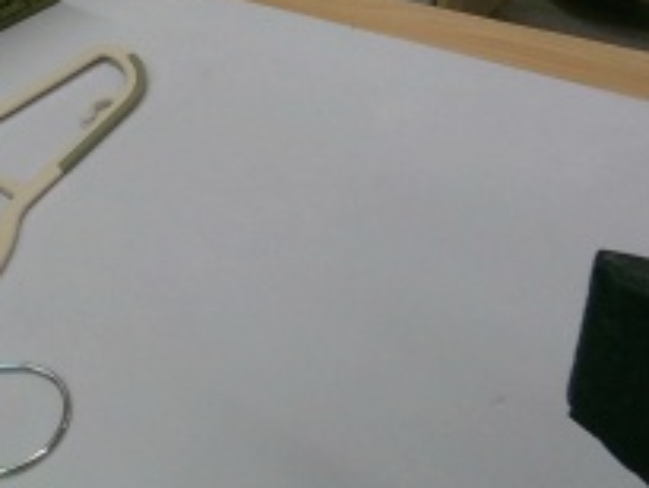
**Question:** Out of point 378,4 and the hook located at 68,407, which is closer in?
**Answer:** hook located at 68,407

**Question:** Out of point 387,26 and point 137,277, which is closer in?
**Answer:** point 137,277

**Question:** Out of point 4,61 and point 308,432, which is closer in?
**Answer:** point 308,432

